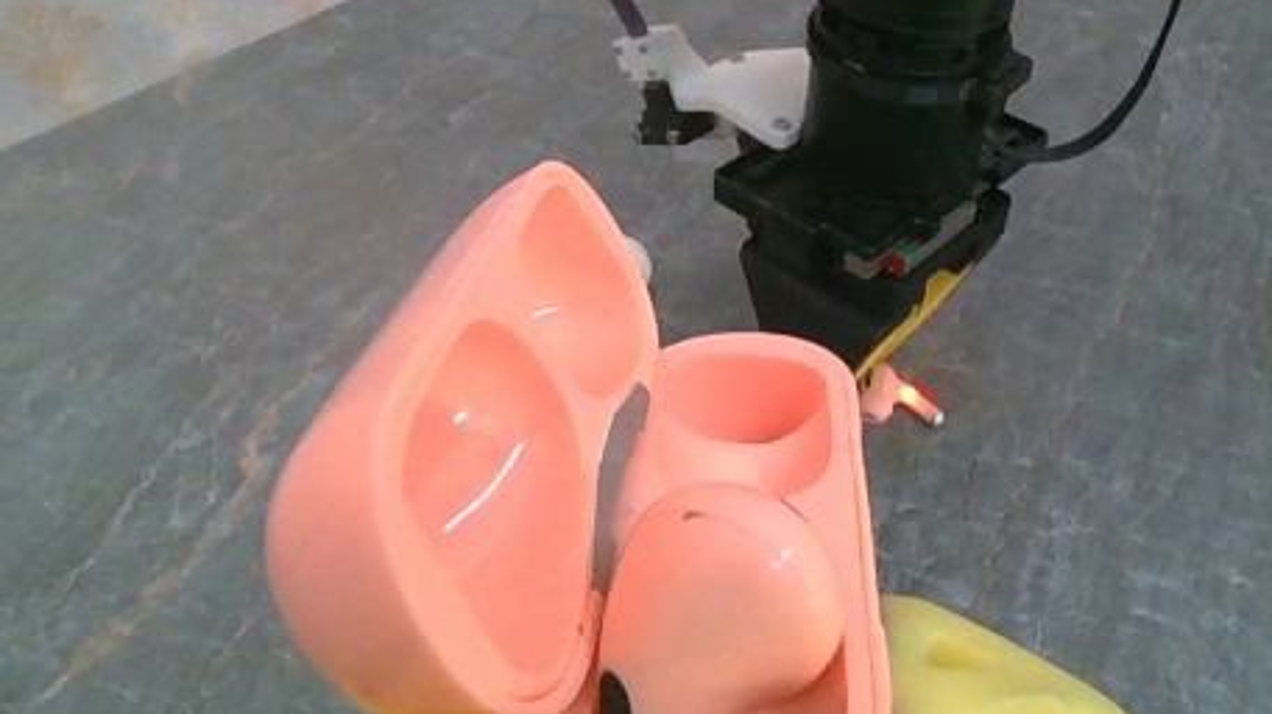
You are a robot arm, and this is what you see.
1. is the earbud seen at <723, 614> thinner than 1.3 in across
Yes
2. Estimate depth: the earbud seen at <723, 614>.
Close to 6.4 cm.
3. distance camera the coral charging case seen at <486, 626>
I'd say 6.4 cm.
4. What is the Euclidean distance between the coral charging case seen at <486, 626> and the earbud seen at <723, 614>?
About 1.4 cm apart.
